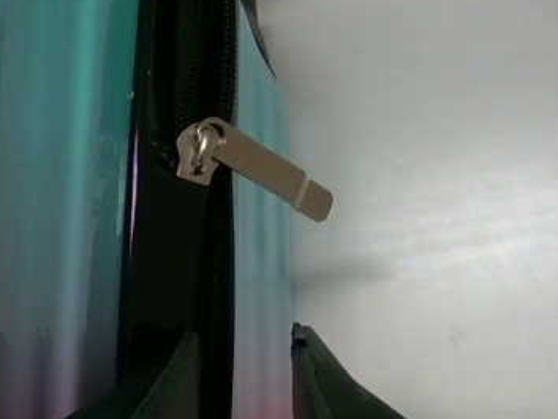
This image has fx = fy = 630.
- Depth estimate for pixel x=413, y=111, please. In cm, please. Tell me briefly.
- The z-distance from the camera to pixel x=413, y=111 is 28.1 cm.
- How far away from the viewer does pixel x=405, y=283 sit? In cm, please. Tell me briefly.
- In this image, the depth of pixel x=405, y=283 is roughly 26.5 cm.
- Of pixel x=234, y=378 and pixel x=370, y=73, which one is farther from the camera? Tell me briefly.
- Of the pair pixel x=370, y=73 and pixel x=234, y=378, the one farther out is pixel x=370, y=73.
